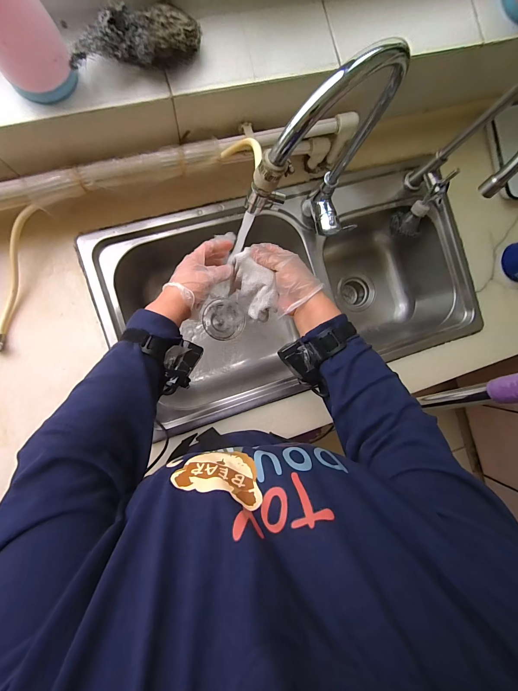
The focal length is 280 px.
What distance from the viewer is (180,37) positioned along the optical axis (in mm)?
344

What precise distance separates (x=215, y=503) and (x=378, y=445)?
0.21 metres

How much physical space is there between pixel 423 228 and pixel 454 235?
6.4cm

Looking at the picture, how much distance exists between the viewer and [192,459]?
0.30m

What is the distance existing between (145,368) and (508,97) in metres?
0.63

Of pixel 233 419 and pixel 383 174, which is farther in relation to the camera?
pixel 383 174

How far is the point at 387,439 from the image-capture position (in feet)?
1.10

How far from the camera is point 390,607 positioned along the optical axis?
0.18 metres

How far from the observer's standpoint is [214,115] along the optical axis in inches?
17.01

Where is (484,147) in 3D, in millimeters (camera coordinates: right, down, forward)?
(496, -435, 618)

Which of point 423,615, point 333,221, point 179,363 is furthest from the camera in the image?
point 333,221

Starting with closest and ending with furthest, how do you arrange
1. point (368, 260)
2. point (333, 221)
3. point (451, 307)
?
point (333, 221), point (451, 307), point (368, 260)

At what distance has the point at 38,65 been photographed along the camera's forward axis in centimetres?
31.6

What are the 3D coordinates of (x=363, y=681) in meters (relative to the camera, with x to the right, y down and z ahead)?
(0.058, 0.187, 0.157)

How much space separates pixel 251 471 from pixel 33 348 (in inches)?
18.58

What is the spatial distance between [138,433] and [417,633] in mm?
296

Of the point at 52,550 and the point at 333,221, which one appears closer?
the point at 52,550

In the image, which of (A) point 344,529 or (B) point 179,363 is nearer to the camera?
(A) point 344,529

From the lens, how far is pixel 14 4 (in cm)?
27.4

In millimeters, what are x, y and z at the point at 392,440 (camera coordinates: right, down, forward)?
(158, 112, 333)

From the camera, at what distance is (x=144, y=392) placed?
0.34 metres

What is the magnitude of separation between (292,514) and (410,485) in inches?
4.75

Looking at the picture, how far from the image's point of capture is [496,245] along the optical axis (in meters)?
0.64
